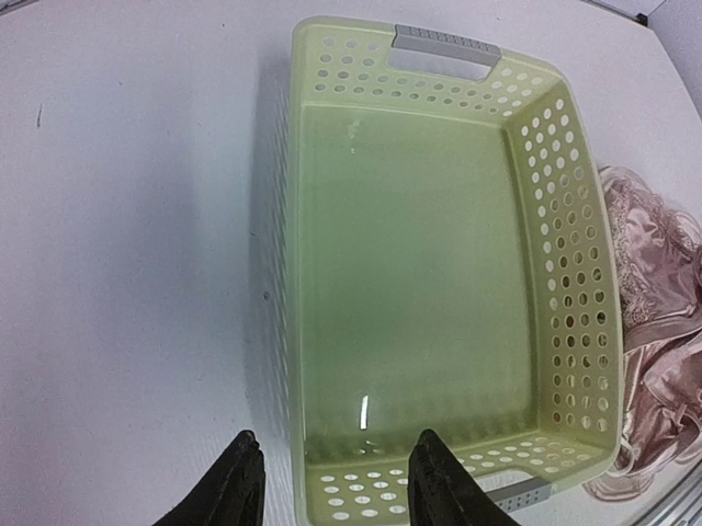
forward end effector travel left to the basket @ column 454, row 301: 164 mm
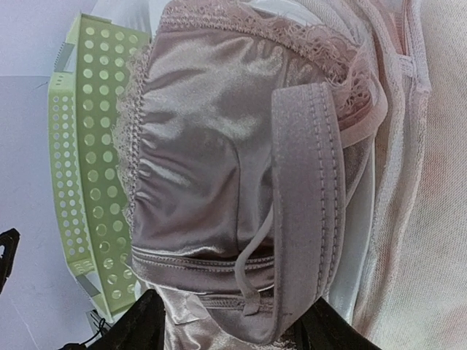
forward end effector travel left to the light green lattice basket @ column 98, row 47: 153 mm
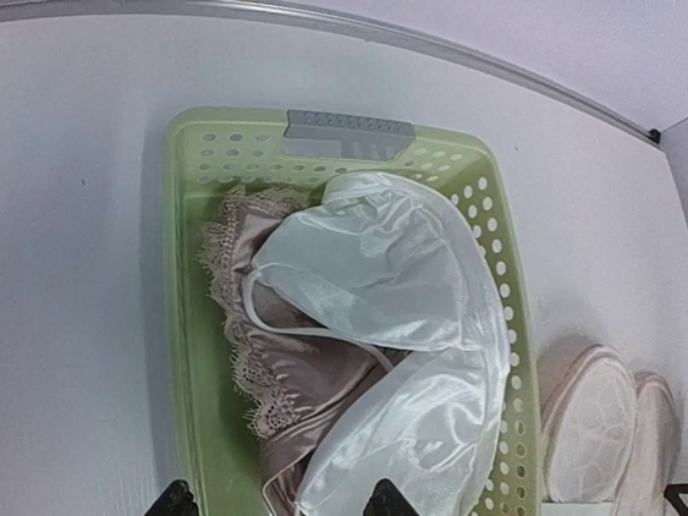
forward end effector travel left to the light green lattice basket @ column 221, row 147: 168 mm
